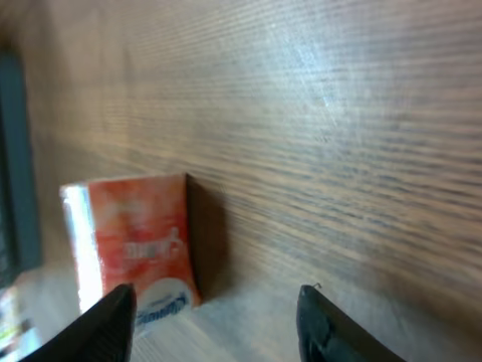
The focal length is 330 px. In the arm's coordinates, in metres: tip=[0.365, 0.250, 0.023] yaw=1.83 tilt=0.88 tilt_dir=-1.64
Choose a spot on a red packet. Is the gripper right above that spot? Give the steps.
Red packet: pixel (126, 216)
Where the gripper would land: (292, 264)
Offset right in the image ≈ -0.058 m
Offset up in the image ≈ 0.011 m
Image right, in the arm's axes = (cos(yaw), sin(yaw)) = (cos(1.83), sin(1.83)) = (-0.256, 0.967)
Image up, in the arm's axes = (-sin(yaw), cos(yaw)) = (-0.967, -0.256)
Move = offset right · image right + offset up · image up = -0.058 · (-0.256, 0.967) + 0.011 · (-0.967, -0.256) = (0.004, -0.059) m
Target = tip + move = (0.365, 0.250) + (0.004, -0.059) = (0.369, 0.191) m
Distance to move = √(0.004² + (-0.059)²) = 0.059 m
Lined up (within 0.02 m)? 0.059 ≥ 0.02, so no
